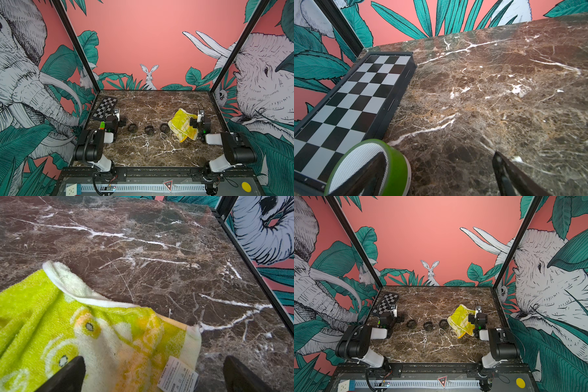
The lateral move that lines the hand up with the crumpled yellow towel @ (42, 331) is one hundred eighteen millimetres to the left.
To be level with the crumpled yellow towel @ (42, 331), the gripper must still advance forty-seven millimetres.
